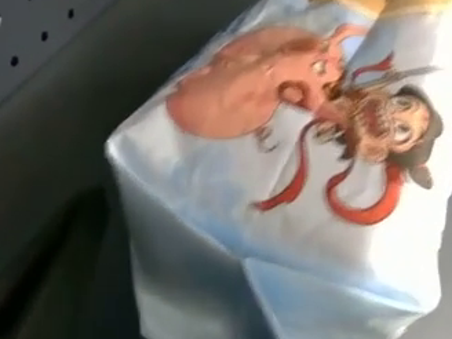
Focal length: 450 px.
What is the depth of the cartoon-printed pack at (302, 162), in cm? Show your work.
True span ≈ 7.3 cm
Edge pixels: (120, 126), (451, 192)
Apparent span = √((451 - 120)² + (192 - 126)²) = 338 px
Distance from the camera = focal length × true span / apparent span = 450 × 7.3 / 338 = 9.7 cm
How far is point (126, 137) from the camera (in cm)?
9.8
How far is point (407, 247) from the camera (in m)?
0.09
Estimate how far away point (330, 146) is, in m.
0.09
